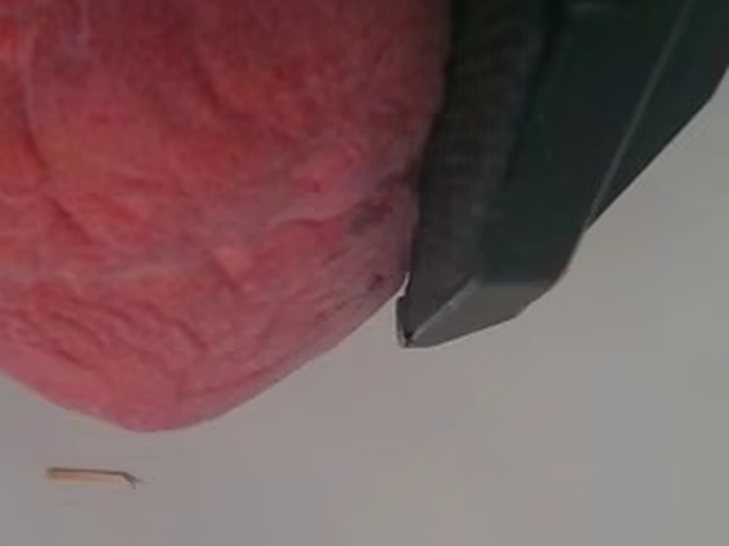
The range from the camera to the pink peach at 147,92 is 2.5 inches.
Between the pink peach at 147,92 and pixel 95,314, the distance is 0.8 inches.
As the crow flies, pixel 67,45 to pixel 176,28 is 0.3 inches.
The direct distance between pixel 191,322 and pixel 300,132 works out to 0.7 inches.
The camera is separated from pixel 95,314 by 2.9 inches.
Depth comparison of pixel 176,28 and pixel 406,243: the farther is pixel 406,243.
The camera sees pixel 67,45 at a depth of 2.5 inches.
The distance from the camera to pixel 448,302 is 3.1 inches.
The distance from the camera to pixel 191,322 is 3.0 inches.
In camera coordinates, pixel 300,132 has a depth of 2.6 inches.
